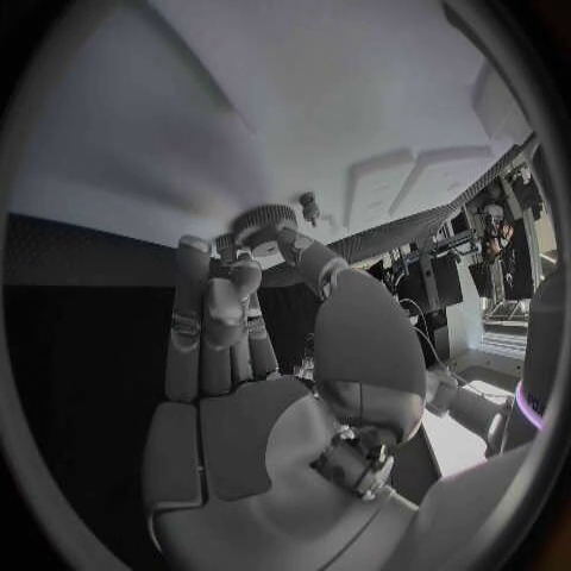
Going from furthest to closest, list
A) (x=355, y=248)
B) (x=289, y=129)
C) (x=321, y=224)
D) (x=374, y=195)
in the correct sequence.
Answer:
(x=355, y=248)
(x=321, y=224)
(x=374, y=195)
(x=289, y=129)

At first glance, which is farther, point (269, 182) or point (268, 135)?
point (269, 182)

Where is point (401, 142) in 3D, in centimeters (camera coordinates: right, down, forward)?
(8.0, -7.7, 7.3)

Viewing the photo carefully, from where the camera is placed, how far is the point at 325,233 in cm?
21.3

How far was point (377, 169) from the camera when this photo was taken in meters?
0.09

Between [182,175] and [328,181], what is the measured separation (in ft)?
0.32

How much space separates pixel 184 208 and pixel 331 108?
99 mm

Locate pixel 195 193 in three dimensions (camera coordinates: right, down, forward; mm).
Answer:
(-53, -45, 84)

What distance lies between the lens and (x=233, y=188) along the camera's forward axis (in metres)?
0.09

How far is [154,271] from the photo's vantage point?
16.8 cm

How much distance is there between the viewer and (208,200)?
9.5 centimetres

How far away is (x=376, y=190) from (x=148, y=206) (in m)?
0.18

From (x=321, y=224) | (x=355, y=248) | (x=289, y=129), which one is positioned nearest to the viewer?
(x=289, y=129)

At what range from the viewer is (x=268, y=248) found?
14.3cm

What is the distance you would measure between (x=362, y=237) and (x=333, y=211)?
0.564 feet

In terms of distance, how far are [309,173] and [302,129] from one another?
34 mm

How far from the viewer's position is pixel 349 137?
7.2cm

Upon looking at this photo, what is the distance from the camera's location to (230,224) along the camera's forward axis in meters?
0.13

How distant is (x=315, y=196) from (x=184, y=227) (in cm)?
11.0

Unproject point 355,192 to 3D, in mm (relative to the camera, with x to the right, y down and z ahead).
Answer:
(61, -62, 117)

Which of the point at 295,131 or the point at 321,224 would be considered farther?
the point at 321,224

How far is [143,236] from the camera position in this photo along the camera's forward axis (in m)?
0.10

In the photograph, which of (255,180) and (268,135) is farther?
(255,180)
